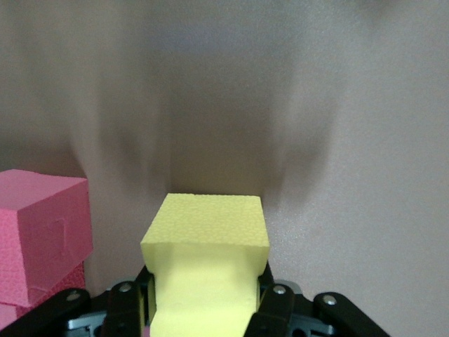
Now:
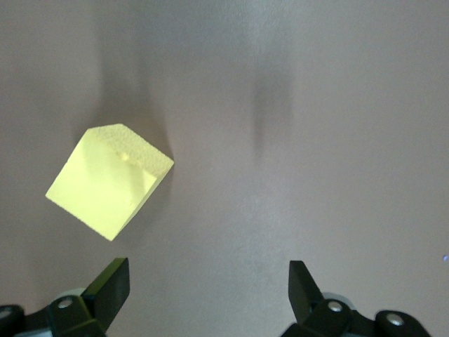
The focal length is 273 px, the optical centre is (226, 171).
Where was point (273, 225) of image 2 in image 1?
out of view
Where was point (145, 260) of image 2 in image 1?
[384, 69]
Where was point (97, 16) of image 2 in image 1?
out of view
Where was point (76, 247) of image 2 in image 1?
[259, 29]
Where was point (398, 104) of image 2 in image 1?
out of view
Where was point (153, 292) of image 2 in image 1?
[374, 138]
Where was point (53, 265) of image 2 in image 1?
[208, 62]
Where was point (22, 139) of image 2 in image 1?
out of view
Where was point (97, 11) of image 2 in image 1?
out of view
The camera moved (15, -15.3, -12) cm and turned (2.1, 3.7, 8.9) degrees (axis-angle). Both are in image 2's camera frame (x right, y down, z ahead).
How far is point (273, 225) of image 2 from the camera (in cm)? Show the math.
Same point in image 1: out of view, so can't triangulate
Depth by eye ~ 26.1 cm
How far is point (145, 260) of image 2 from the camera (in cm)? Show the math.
Same point in image 1: (384, 69)
Lens distortion: small
Corrected for the turn = (384, 69) rotated by (-2.1, -3.7, -8.9) degrees = (343, 63)
Parallax in x = 343 - 145 = 198 px
Pixels from centre = 343 - 226 = 117 px
Depth = (focal length * move right - pixels from centre * move ahead) / parallax = (273 * 15 - 117 * (-12)) / 198 = (4095 - (-1404)) / 198 = 5499 / 198 = 27.8 cm
